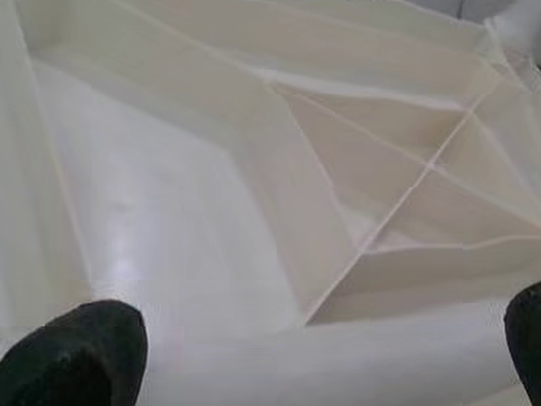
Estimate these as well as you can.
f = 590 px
The spot at (147, 402) is how far from the camera? -> Approx. 3.9 inches
how far the loose leg @ (292, 403) from the spot at (168, 383) -> Approx. 1.1 inches
Under 1.3 inches from the camera, the spot at (7, 380)? Write 1 for yes and 0 for no. -> 0
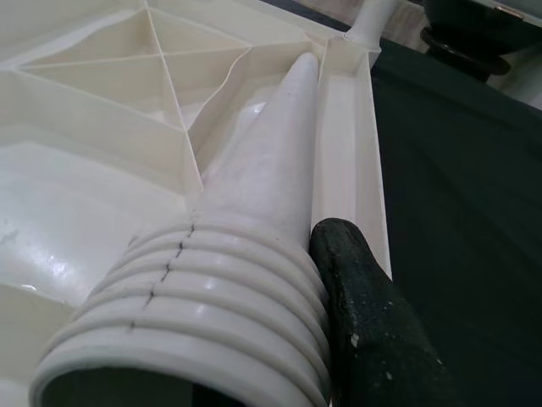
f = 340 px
The ridged collar @ (212, 313) is how far from the camera? -> Approx. 2.4 inches
how far the spot at (293, 336) from the ridged collar @ (212, 313) -> Approx. 0.6 inches
Under 15 inches from the camera, the spot at (439, 242)? Write 1 for yes and 0 for no. -> 1
